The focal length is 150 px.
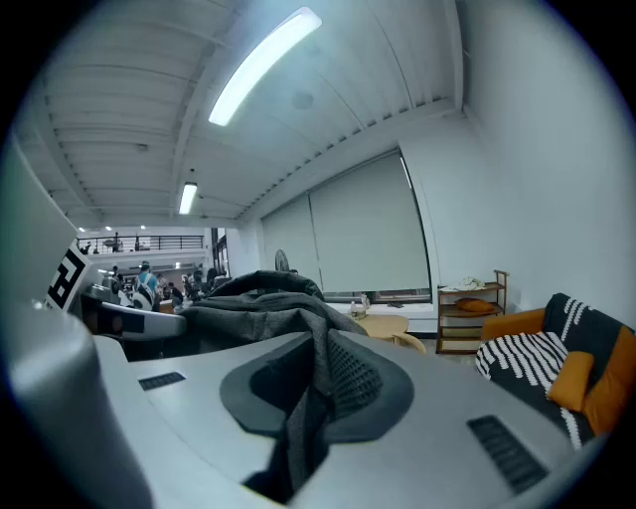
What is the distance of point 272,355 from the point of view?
0.082m

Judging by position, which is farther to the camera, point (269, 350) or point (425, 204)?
point (425, 204)

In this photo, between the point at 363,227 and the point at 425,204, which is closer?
the point at 425,204

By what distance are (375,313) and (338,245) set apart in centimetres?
139.0

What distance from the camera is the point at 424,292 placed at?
2.175 metres

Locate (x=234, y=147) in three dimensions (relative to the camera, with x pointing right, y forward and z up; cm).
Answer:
(-138.6, 200.4, 178.3)

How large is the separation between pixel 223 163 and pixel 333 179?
2148 millimetres

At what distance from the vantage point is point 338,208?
9.274 feet

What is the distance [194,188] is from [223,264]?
4.518m

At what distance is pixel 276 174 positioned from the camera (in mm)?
3049

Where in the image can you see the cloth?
(303, 399)

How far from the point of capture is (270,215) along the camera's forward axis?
4.116m

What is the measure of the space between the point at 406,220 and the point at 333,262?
1.531m

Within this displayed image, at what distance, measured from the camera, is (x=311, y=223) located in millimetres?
3235

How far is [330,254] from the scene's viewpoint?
2994 mm

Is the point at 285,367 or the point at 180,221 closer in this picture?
the point at 285,367

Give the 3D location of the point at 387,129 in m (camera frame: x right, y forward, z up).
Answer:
(1.069, 1.819, 1.941)

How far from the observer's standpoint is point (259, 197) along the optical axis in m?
3.866
